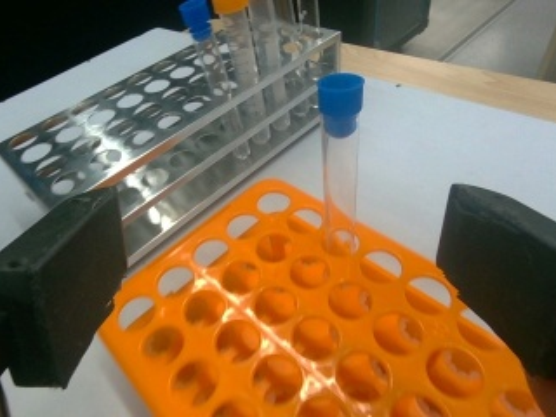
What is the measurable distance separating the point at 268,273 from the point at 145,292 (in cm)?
5.9

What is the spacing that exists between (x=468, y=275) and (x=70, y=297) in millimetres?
84

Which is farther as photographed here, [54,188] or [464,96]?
[464,96]

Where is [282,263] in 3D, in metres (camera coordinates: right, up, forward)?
(0.002, -0.026, 0.178)

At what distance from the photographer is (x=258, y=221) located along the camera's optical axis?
20.0 centimetres

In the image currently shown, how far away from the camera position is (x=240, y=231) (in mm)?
204

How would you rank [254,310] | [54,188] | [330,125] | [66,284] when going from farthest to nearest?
[54,188]
[254,310]
[330,125]
[66,284]

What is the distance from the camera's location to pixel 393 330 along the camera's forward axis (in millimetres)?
152

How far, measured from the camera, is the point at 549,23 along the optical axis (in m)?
1.940

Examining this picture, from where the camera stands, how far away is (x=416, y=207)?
0.851 ft

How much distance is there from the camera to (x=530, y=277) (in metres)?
0.072

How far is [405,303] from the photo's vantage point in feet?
0.517

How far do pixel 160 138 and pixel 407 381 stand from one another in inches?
6.95

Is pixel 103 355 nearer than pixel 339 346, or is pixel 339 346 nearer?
pixel 339 346

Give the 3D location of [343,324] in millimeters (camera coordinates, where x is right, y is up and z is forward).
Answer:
(26, -47, 154)

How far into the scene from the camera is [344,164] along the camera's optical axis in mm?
153

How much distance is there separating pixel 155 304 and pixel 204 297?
0.023 meters

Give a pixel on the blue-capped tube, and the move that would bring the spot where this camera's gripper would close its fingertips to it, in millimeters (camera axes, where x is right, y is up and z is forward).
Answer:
(339, 157), offset (22, 27, 37)

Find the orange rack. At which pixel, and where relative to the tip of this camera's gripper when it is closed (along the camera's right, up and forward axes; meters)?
(304, 330), offset (0.009, -0.044, 0.042)
